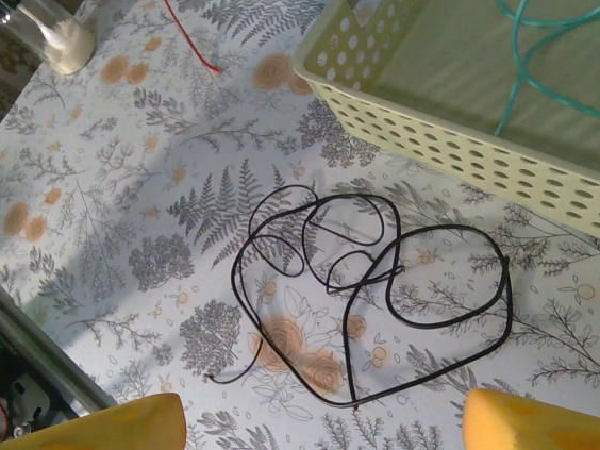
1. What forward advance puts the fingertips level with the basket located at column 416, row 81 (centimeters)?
28.3 cm
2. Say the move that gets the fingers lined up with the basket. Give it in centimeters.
Right by 7.8 cm and up by 5.7 cm
